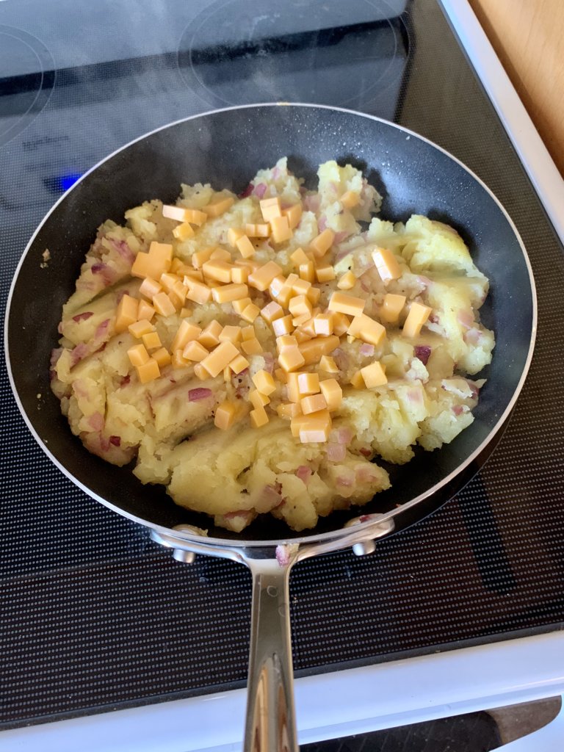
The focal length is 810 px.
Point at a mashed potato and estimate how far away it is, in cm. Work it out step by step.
Position in the image: (198, 396)
Endpoints: (54, 384), (478, 318)
Span in the image = √((478 - 54)² + (384 - 318)²) = 429 px
Actual span ≈ 22.0 cm
Depth = focal length · actual span / span in the image = 810 · 22.0 / 429 = 41.5 cm
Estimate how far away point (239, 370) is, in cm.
41.4
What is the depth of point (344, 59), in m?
0.551
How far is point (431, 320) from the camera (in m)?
0.425
